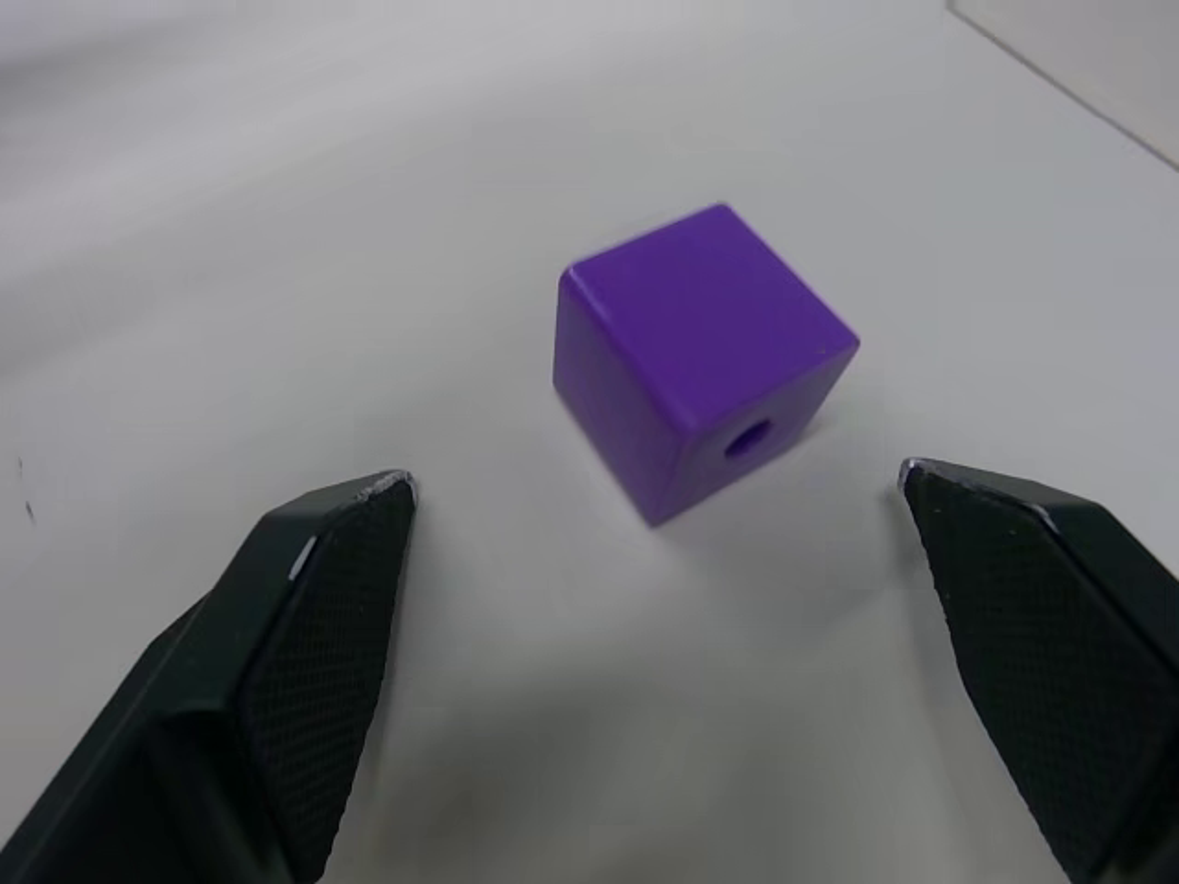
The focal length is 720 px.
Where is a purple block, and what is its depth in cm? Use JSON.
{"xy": [702, 356], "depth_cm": 8.7}
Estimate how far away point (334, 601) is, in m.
0.072
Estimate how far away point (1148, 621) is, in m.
0.059
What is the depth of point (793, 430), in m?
0.103
